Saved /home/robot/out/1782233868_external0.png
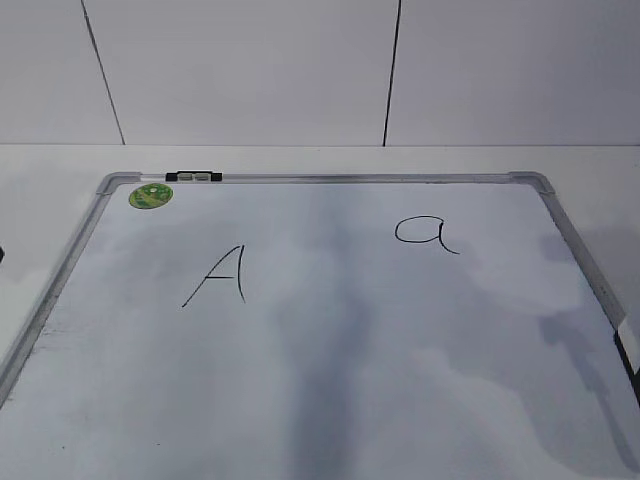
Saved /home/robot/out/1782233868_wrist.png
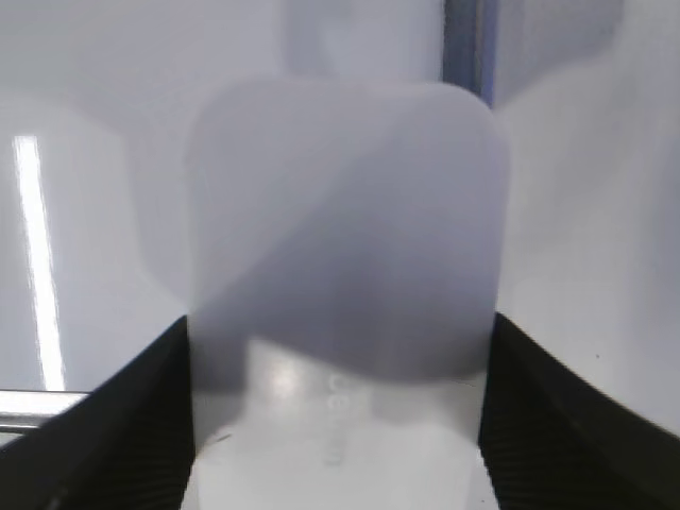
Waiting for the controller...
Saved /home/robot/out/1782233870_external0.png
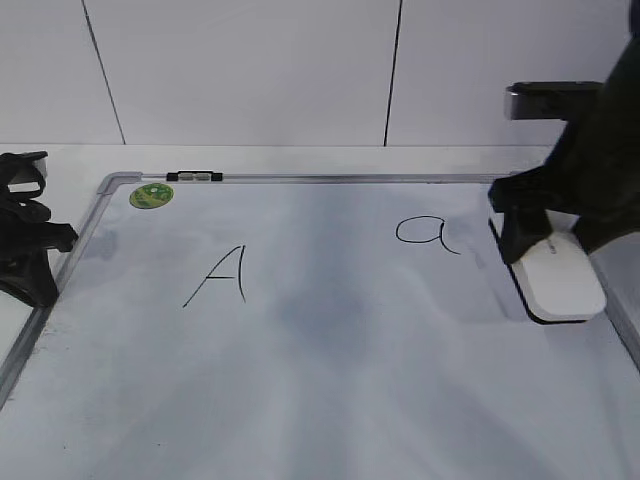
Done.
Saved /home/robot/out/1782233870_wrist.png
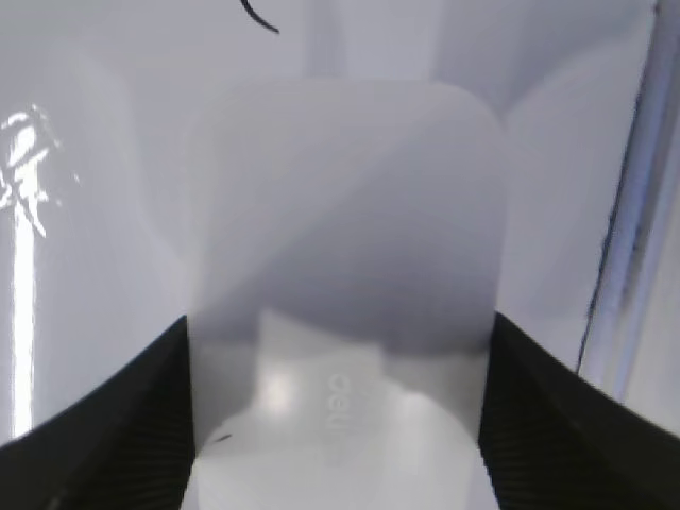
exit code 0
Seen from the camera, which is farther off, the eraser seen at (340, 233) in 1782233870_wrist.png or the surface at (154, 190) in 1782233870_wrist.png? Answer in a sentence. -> Of the eraser seen at (340, 233) in 1782233870_wrist.png and the surface at (154, 190) in 1782233870_wrist.png, the one with the larger depth is the surface at (154, 190) in 1782233870_wrist.png.
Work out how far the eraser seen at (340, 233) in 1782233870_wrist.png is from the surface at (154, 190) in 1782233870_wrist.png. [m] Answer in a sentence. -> The distance from the eraser seen at (340, 233) in 1782233870_wrist.png to the surface at (154, 190) in 1782233870_wrist.png is 0.129 m.
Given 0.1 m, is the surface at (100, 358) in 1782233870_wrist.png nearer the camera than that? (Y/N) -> N.
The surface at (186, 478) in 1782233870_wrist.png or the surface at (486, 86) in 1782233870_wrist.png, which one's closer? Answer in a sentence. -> From the camera's viewpoint, the closer of the surface at (486, 86) in 1782233870_wrist.png and the surface at (186, 478) in 1782233870_wrist.png is the surface at (186, 478) in 1782233870_wrist.png.
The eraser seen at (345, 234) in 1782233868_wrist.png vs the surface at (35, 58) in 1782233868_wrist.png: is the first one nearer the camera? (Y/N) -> Y.
